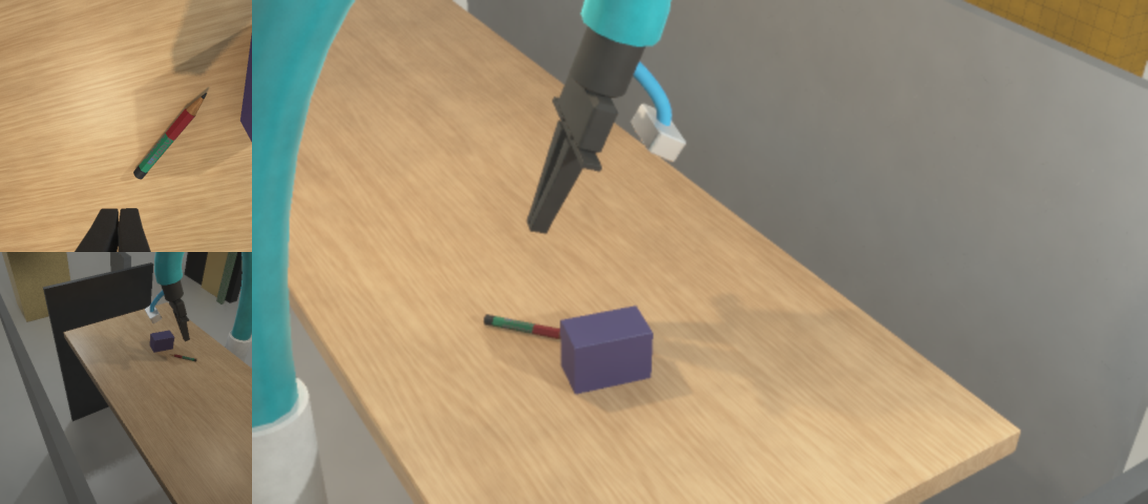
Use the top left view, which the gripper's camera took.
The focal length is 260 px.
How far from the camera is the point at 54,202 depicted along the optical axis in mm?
283

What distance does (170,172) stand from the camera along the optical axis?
0.24 meters

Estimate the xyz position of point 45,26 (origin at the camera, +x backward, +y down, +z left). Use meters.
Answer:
(-0.192, -0.071, 0.057)

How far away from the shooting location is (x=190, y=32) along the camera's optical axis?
18.1cm

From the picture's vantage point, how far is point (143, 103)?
8.39 inches

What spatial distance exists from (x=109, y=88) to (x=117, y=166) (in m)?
0.08

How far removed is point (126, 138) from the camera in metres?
0.23

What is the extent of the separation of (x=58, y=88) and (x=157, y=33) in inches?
3.52

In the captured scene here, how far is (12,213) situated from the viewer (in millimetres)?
298

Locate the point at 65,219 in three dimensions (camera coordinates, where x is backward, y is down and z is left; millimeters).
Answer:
(-294, 102, 65)

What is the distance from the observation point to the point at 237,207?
0.849 ft

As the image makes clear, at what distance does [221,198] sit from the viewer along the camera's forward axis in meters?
0.26

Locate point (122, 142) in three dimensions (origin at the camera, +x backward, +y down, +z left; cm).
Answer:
(-23.5, 1.4, 0.3)

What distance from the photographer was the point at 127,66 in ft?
0.65
